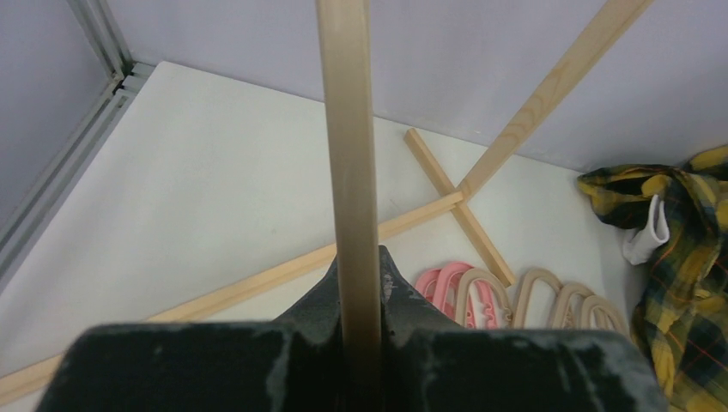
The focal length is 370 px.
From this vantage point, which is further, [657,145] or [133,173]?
[657,145]

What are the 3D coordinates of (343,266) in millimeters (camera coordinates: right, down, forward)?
(-5, 11, 70)

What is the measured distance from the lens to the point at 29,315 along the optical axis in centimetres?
37.7

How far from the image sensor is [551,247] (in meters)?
0.547

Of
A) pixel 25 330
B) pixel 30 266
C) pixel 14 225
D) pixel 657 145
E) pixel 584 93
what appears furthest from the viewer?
pixel 657 145

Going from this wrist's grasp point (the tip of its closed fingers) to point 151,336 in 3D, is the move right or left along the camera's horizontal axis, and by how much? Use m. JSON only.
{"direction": "left", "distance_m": 0.018}

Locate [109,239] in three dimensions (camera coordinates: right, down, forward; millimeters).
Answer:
(-304, 37, 429)

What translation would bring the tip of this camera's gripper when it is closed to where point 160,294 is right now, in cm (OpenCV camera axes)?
(-23.1, 7.9, 26.1)

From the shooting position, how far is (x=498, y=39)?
0.459 meters

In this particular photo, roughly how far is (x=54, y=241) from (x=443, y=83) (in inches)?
20.51

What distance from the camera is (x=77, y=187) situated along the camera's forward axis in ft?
1.477

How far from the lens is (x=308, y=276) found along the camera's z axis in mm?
454

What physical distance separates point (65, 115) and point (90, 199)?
151 millimetres

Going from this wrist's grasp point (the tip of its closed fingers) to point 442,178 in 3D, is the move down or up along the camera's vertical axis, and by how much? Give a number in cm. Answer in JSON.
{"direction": "up", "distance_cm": 6.0}

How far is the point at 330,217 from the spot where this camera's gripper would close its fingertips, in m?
0.353

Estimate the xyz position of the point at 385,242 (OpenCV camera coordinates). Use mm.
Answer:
(21, 47, 497)

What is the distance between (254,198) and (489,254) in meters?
0.324

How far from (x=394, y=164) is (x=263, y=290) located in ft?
0.867

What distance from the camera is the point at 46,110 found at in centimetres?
47.3

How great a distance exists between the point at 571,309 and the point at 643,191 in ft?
0.656

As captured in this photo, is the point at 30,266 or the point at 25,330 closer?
the point at 25,330

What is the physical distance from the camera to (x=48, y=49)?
455mm

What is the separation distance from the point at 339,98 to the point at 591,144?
0.638m

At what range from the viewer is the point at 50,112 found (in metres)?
0.479

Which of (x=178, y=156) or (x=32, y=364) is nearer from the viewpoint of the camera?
(x=32, y=364)

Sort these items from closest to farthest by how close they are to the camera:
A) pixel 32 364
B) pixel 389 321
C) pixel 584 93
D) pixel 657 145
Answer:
pixel 389 321 < pixel 32 364 < pixel 584 93 < pixel 657 145

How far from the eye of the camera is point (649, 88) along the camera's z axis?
1.599 ft
